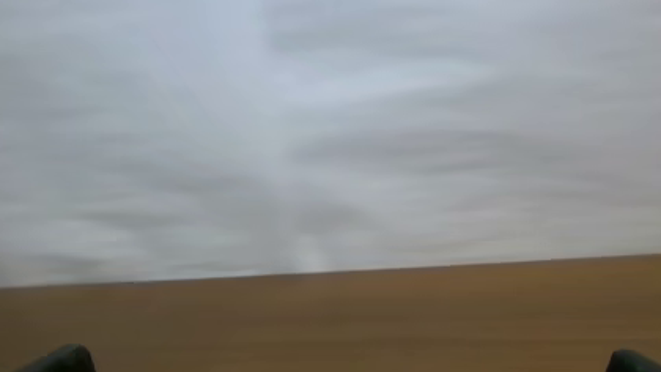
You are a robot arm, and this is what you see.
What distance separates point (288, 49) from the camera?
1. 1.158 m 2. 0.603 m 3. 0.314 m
2
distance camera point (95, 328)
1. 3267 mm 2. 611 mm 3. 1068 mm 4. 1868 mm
2
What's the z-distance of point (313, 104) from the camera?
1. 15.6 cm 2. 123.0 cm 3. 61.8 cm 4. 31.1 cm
3
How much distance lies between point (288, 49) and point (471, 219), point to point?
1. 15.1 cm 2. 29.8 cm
2
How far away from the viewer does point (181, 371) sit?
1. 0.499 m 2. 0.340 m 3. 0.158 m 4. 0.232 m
1
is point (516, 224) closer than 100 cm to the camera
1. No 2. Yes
2
